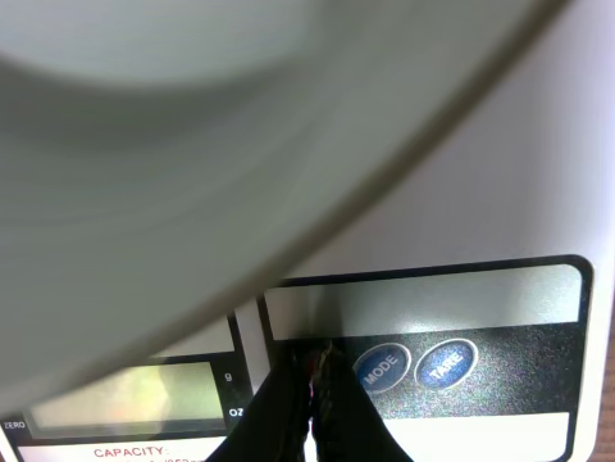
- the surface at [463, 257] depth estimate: 3.3 in.
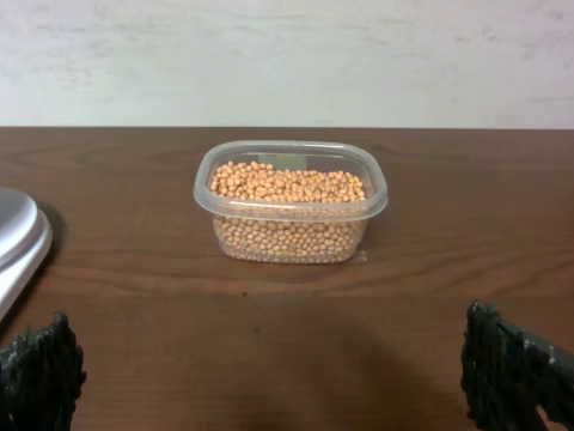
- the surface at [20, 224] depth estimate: 12.4 in.
